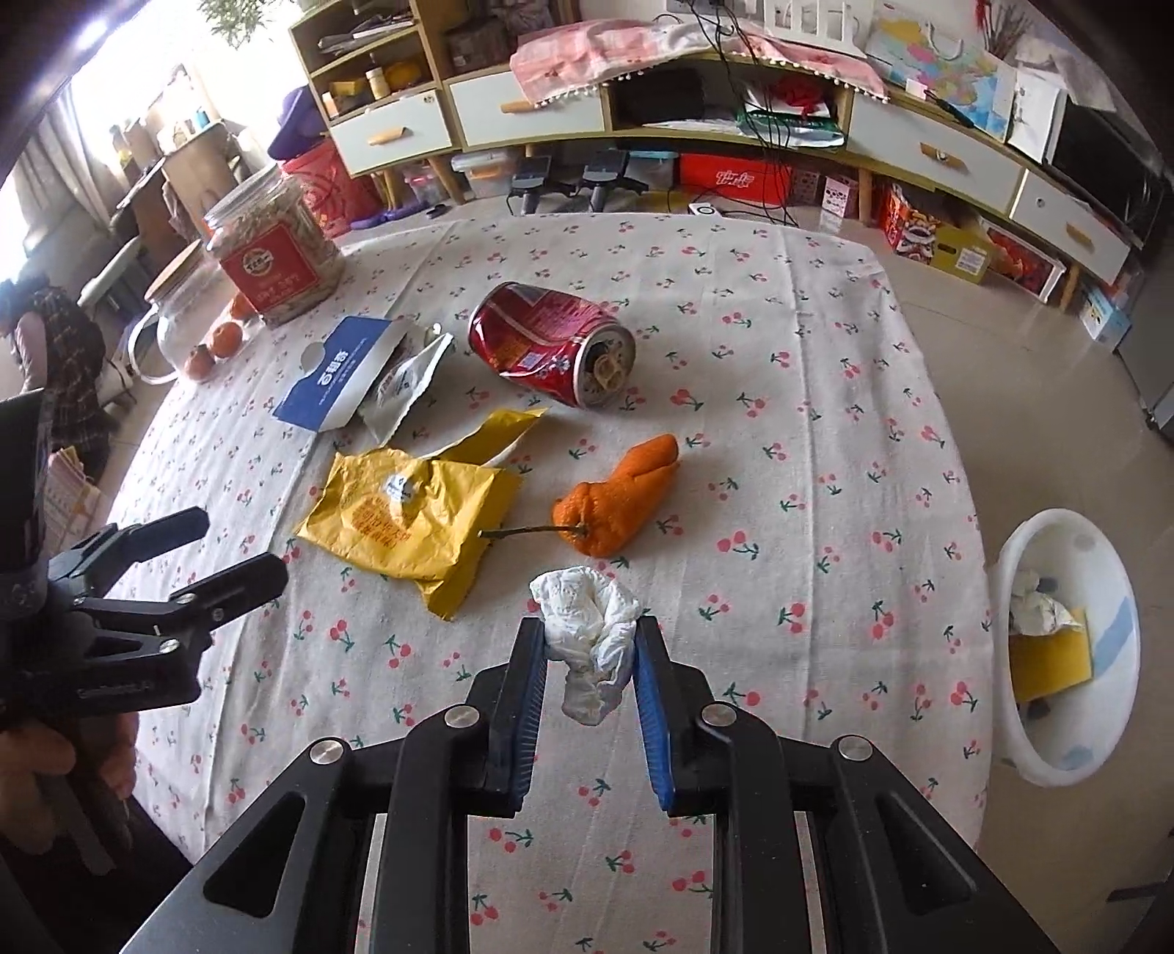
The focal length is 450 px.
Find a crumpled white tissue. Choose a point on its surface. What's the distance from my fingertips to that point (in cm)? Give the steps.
Where the fingertips would meet: at (593, 641), depth: about 12.9 cm
Crumpled white tissue: at (591, 635), depth: about 11.2 cm
Forward = object depth - fingertip depth = 11.2 - 12.9 = -1.7 cm
Right of the fingertips: about -0.1 cm
Down from the fingertips: about -0.7 cm
Total distance = sqrt(forward^2 + right^2 + down^2) = sqrt((-1.7)^2 + (-0.1)^2 + (-0.7)^2) = 1.8 cm
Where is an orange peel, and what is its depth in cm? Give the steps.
Location: (616, 500)
Opposite edges: (565, 540), (679, 464)
Size in pixels = sqrt((679 - 565)^2 + (540 - 464)^2) = 137 px
Actual size: about 6.3 cm
Depth = focal length * actual size / size in pixels = 450 * 6.3 / 137 = 20.7 cm
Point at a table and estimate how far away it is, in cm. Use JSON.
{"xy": [843, 410], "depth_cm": 22.1}
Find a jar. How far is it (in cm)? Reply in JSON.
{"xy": [274, 253], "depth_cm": 27.6}
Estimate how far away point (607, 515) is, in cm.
19.3
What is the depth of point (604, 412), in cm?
24.1
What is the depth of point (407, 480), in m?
0.22
